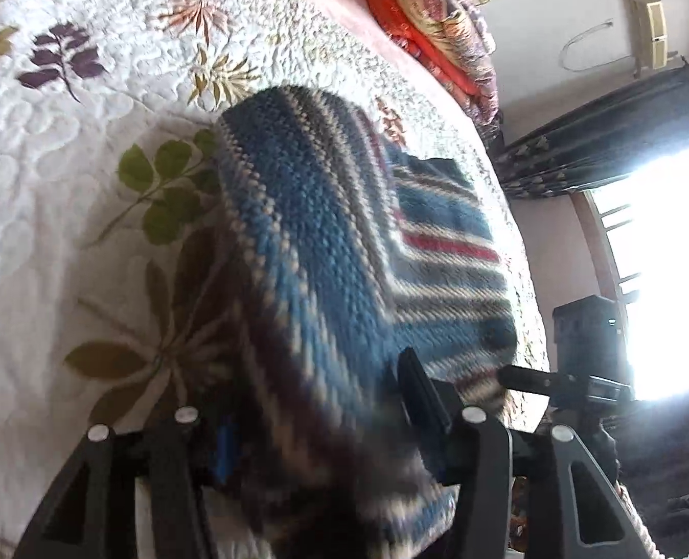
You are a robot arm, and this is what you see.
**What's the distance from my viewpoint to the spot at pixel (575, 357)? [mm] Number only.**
246

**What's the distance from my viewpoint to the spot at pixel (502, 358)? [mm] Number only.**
225

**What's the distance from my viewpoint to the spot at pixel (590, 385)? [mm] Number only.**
171

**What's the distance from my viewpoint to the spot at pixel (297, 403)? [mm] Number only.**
92

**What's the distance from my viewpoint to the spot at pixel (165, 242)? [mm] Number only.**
133

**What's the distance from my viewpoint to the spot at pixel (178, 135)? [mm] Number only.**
151

